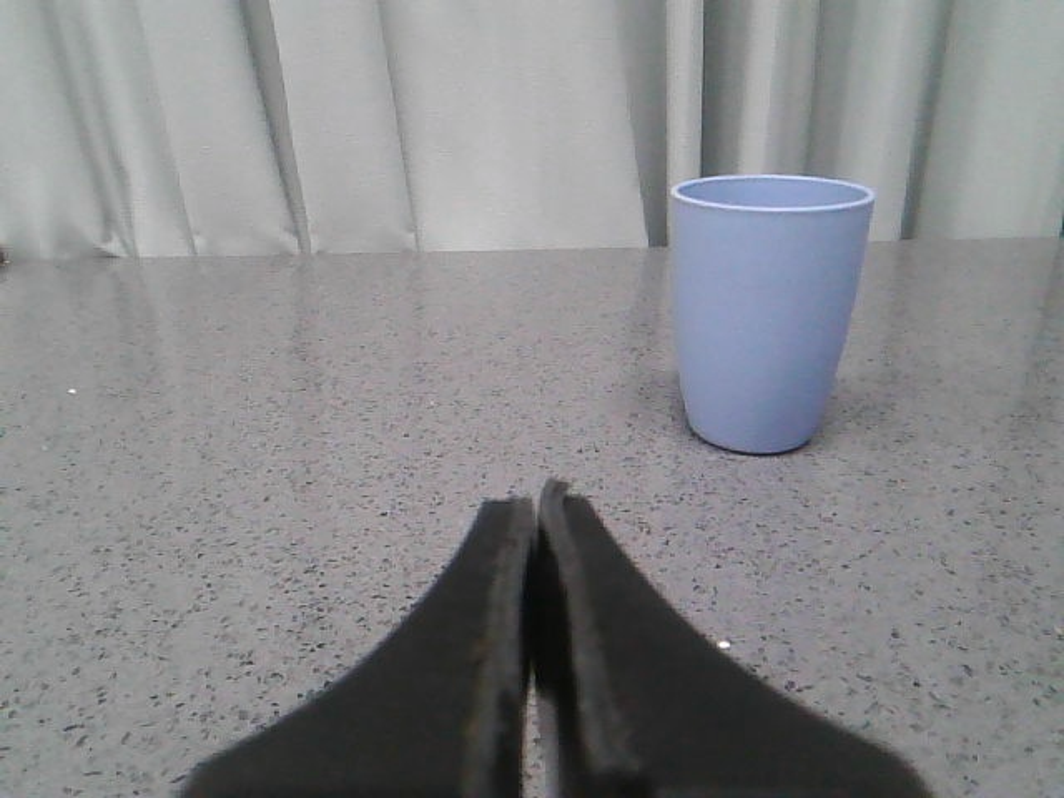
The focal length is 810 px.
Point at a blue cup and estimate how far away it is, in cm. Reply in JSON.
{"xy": [770, 311], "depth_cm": 30.6}
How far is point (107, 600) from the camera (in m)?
0.258
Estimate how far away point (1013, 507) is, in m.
0.300
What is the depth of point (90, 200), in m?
0.655
